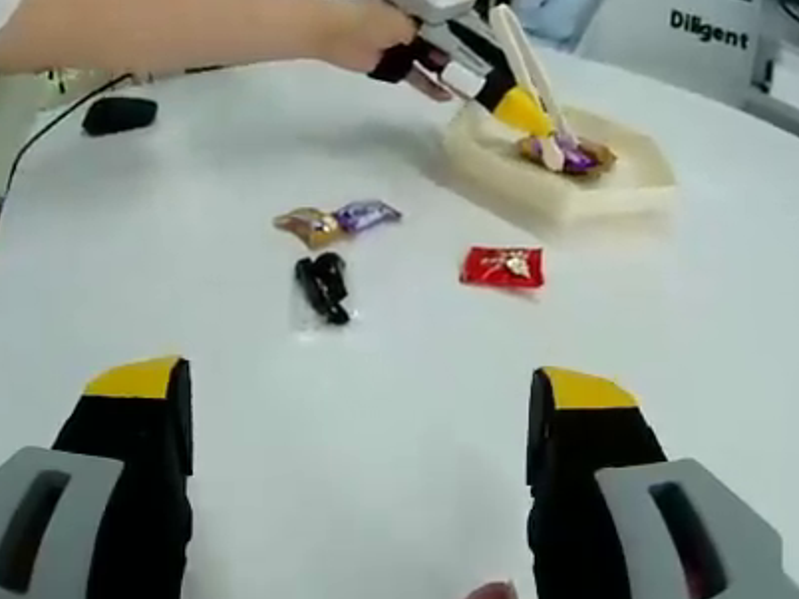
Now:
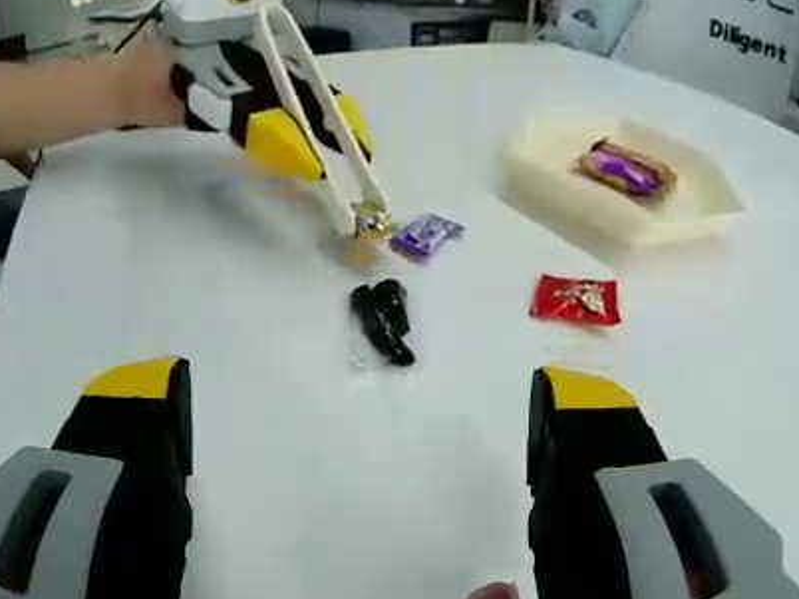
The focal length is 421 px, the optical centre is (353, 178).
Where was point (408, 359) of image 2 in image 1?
[343, 318]
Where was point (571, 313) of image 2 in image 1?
[497, 278]
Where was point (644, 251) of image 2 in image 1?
[578, 226]
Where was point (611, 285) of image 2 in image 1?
[536, 252]
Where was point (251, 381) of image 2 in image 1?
[209, 342]
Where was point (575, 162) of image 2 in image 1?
[513, 146]
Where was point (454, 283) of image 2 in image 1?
[392, 258]
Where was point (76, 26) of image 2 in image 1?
hidden
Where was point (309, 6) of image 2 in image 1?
hidden
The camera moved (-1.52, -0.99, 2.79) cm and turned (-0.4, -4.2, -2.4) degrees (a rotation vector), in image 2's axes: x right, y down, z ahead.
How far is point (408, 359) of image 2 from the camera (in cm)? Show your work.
Same point in image 1: (343, 318)
Lens distortion: too large to triangulate
Estimated depth ≈ 15.6 cm
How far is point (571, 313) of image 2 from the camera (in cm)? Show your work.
Same point in image 1: (497, 278)
Lens distortion: too large to triangulate
Estimated depth ≈ 17.3 cm
